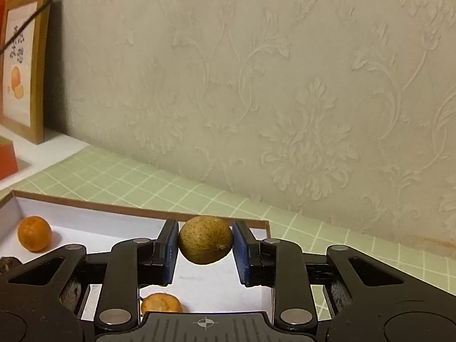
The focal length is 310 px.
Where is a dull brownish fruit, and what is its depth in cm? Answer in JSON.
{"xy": [156, 301], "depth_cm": 24.2}
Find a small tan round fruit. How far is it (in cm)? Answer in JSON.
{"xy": [205, 238], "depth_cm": 12.9}
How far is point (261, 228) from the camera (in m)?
0.327
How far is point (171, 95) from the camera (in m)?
0.488
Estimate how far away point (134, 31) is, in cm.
48.5
